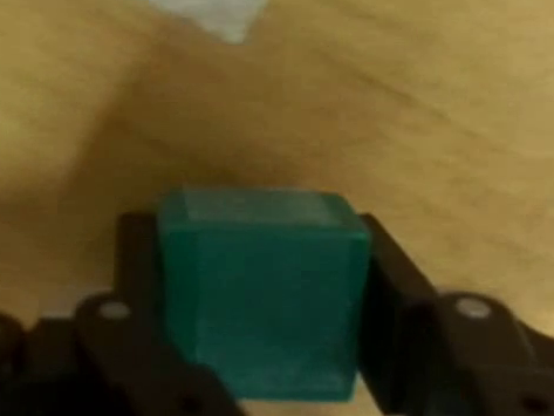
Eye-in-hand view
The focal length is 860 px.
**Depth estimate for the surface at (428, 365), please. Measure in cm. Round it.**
13 cm

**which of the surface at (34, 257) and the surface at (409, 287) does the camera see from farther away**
the surface at (34, 257)

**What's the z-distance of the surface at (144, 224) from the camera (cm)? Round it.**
16 cm

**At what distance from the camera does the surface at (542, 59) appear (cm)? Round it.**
19 cm

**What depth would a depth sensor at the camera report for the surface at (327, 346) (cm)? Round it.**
15 cm

